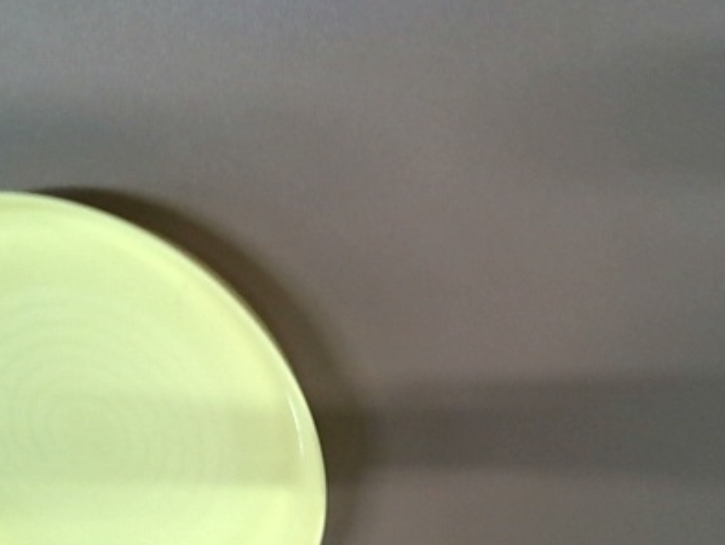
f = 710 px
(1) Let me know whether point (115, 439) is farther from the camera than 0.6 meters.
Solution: No.
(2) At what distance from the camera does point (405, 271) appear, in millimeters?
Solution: 211 millimeters.
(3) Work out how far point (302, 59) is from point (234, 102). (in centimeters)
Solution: 2.3 centimeters.
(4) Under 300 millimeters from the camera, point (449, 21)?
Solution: Yes.
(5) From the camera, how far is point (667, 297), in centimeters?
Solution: 20.1 centimeters.
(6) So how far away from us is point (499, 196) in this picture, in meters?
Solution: 0.200 meters.
